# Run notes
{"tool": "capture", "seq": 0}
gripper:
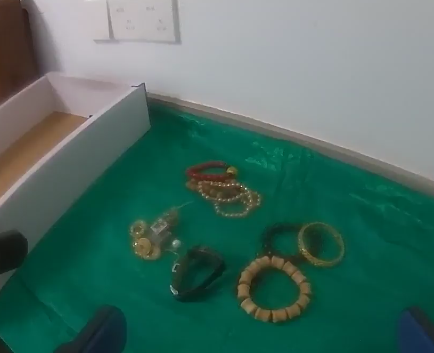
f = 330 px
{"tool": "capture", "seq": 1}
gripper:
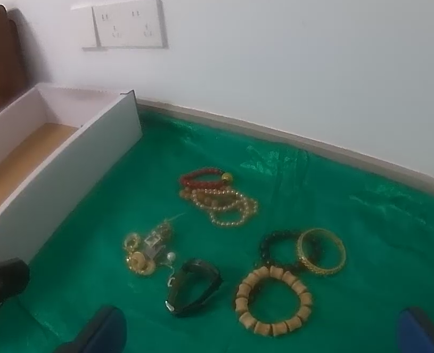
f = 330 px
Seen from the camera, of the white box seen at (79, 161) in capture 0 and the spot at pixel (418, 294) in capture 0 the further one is the white box seen at (79, 161) in capture 0.
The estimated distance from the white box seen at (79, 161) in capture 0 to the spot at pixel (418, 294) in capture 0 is 53.0cm.
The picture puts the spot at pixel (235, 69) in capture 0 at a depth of 53.1cm.
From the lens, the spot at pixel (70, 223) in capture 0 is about 46.8cm away.
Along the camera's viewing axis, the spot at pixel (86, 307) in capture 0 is 36.3cm out.
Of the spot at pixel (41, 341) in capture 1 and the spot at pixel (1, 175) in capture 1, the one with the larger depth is the spot at pixel (1, 175) in capture 1.
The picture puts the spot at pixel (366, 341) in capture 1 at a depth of 30.1cm.
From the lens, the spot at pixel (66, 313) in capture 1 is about 35.8cm away.
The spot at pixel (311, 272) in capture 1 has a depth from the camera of 37.8cm.
